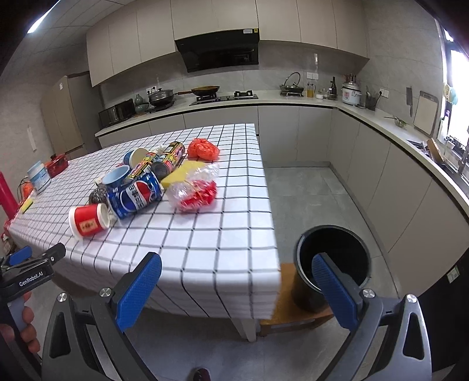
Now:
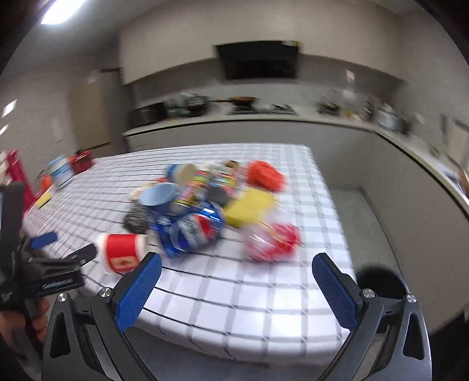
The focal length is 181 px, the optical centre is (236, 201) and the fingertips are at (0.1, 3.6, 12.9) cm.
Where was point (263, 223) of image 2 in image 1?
[186, 181]
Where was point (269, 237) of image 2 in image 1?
[188, 190]
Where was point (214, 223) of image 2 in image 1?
[152, 187]
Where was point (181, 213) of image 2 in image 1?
[128, 182]
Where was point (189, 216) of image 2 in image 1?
[134, 183]
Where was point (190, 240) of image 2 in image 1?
[133, 202]
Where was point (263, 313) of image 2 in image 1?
[184, 250]
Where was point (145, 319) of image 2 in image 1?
[100, 266]
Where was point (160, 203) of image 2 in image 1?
[115, 180]
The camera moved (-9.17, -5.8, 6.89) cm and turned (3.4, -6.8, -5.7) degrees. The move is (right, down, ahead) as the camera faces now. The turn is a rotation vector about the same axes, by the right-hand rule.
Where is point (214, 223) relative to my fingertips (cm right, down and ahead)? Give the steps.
In image 1: (152, 187)
Lens distortion: too large to triangulate
Depth ~ 27.8 cm
Right of the camera = (x - centre x) * depth / focal length = (214 - 236) * 27.8 / 181 = -3.4 cm
Down from the camera = (y - centre y) * depth / focal length = (223 - 201) * 27.8 / 181 = 3.4 cm
Offset = (right, down, depth) - fingertips = (-3.4, 3.4, 27.8) - (0.1, 3.6, 12.9) = (-3.5, -0.2, 14.9) cm
Would the fingertips close on that exact spot? no
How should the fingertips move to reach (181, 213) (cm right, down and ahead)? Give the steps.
In image 1: (128, 182)
Lens distortion: too large to triangulate
Depth ~ 28.7 cm
Right of the camera ~ -9.0 cm
Down from the camera ~ 1.9 cm
Offset = (right, down, depth) - fingertips = (-9.0, 1.9, 28.7) - (0.1, 3.6, 12.9) = (-9.1, -1.7, 15.8) cm
Would the fingertips close on that exact spot? no
